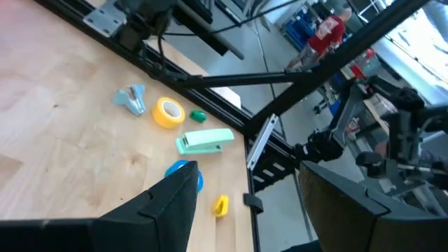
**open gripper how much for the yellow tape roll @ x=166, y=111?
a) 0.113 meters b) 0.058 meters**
b

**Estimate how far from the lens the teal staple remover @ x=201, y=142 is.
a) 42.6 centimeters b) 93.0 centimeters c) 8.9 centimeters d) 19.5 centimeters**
a

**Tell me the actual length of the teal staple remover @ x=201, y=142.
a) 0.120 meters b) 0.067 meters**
a

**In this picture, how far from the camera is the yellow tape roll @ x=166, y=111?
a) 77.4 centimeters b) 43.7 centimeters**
b

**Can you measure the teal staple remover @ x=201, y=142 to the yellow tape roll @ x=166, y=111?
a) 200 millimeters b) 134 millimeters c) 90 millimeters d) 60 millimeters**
c

